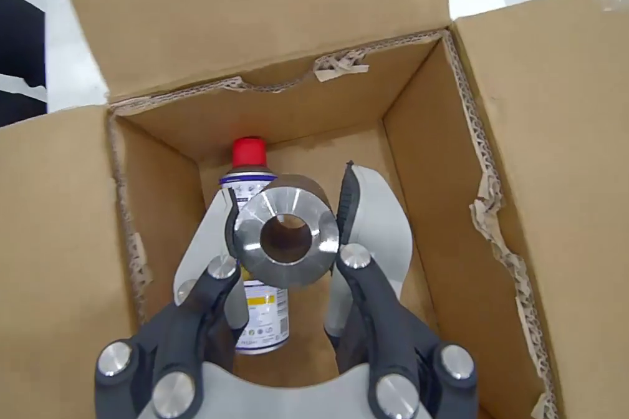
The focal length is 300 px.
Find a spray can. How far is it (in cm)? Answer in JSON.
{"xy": [266, 332], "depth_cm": 25.5}
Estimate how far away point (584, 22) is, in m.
0.166
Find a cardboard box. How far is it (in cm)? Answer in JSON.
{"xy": [532, 139], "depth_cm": 16.8}
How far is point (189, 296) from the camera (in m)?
0.082
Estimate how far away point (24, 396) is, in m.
0.163
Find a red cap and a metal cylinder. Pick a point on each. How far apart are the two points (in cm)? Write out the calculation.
Red cap: at (249, 151), depth ≈ 29.0 cm
Metal cylinder: at (285, 231), depth ≈ 10.6 cm
Difference across the image ≈ 6.9 cm
Depth difference = 29.0 - 10.6 = 18.4 cm
Distance = sqrt(difference across the image^2 + depth difference^2) = sqrt(6.9^2 + 18.4^2) = 19.7 cm
